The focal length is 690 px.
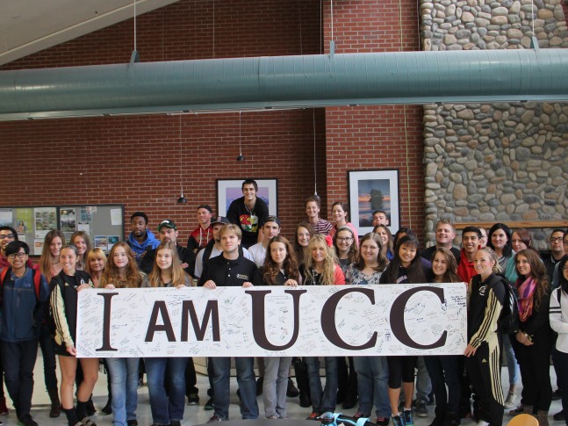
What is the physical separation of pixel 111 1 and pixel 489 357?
6888 millimetres

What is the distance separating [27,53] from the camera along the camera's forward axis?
1009 centimetres

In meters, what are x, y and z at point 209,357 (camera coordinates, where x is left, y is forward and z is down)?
(0.60, 5.59, 1.17)

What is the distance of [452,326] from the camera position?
506 cm

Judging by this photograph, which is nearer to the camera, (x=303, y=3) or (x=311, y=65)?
(x=311, y=65)

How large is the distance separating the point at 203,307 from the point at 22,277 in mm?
1470

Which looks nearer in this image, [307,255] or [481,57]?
[307,255]

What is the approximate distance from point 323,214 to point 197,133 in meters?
2.23

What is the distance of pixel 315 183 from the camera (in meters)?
9.76

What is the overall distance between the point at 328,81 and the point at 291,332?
242 cm

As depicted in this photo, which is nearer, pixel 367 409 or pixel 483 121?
pixel 367 409

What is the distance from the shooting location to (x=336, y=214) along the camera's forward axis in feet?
21.1

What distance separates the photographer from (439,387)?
526 centimetres

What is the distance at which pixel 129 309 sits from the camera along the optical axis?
5287 mm

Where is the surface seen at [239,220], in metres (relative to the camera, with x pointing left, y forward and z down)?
(0.46, 7.13, 0.07)

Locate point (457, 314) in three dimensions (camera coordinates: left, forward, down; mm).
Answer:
(-1278, 5057, 742)

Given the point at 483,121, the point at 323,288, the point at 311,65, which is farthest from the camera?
the point at 483,121

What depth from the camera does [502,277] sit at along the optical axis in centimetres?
501

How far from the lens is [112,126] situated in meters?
10.2

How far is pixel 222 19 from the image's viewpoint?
10.1 m

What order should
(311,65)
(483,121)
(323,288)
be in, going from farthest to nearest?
(483,121)
(311,65)
(323,288)

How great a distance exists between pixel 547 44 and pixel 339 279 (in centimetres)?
538

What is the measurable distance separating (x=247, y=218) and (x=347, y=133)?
2612 millimetres
